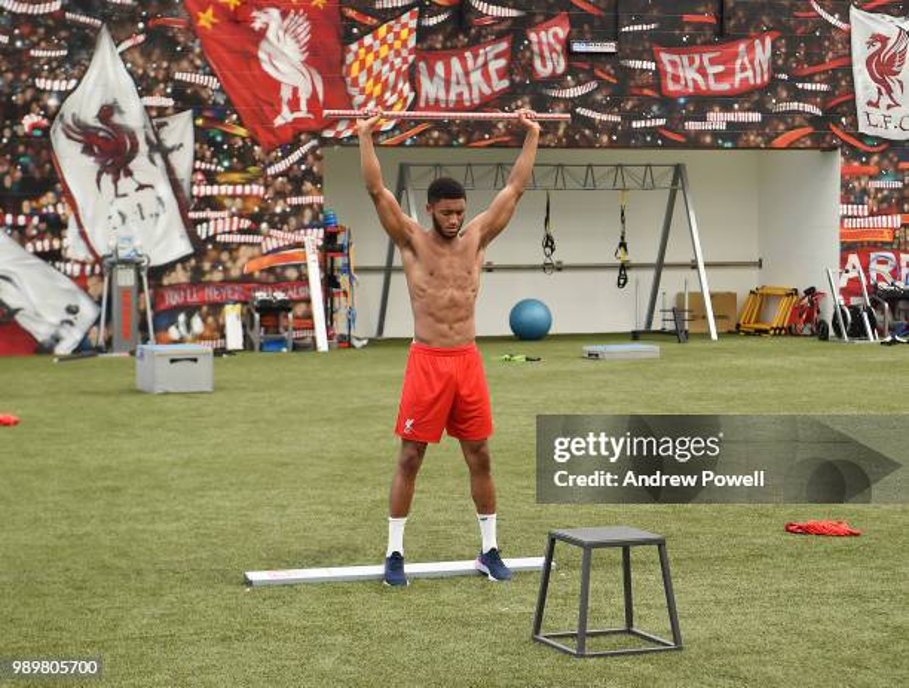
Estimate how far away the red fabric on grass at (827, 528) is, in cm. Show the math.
Edge pixels: (784, 530), (859, 530)
Real size ~ 36.2 cm
Apparent size = 859 - 784 = 75 px
Focal length ~ 1500 px
Depth = focal length * real size / apparent size = 1500 * 36.2 / 75 = 724.0 cm
